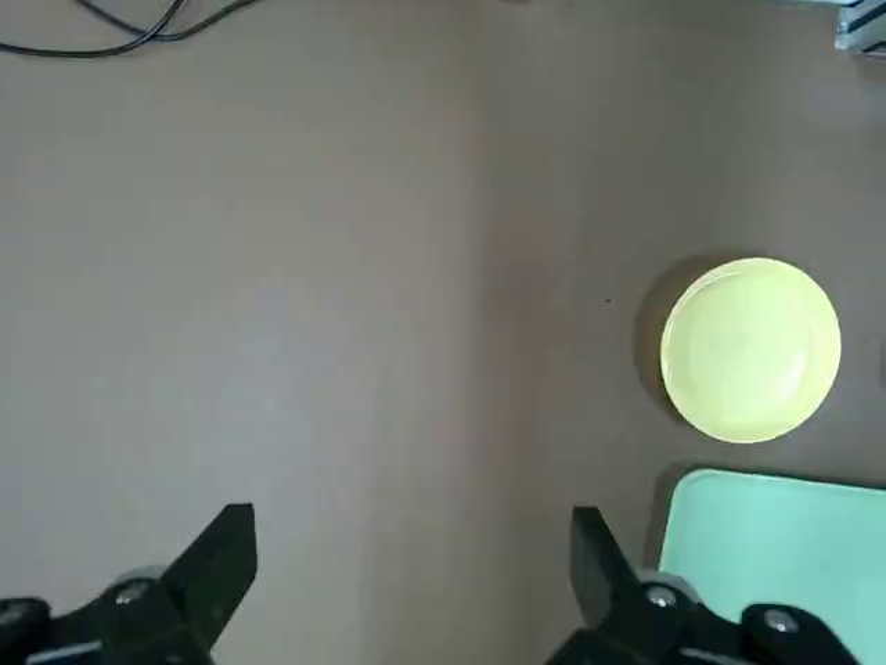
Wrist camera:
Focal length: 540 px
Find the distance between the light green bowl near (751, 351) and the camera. The estimated depth of the light green bowl near (751, 351) from the camera is 544mm.
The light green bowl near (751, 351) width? For the light green bowl near (751, 351), the width is 184mm.
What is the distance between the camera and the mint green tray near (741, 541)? The estimated depth of the mint green tray near (741, 541) from the camera is 564mm.
